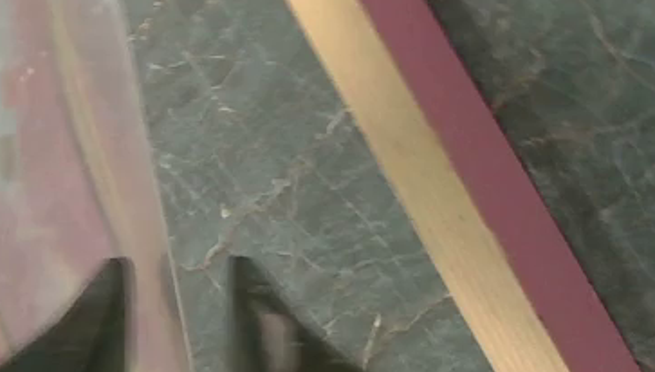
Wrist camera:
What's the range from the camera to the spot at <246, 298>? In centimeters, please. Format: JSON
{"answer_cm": 12}
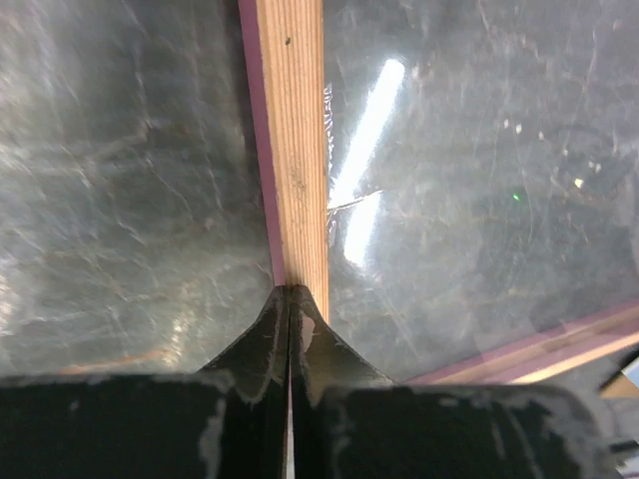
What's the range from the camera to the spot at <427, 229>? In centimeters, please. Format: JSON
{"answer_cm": 18}
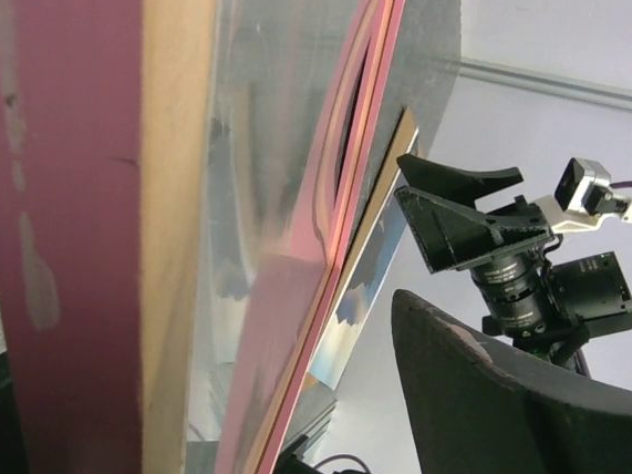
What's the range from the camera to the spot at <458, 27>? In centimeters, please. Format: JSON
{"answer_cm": 81}
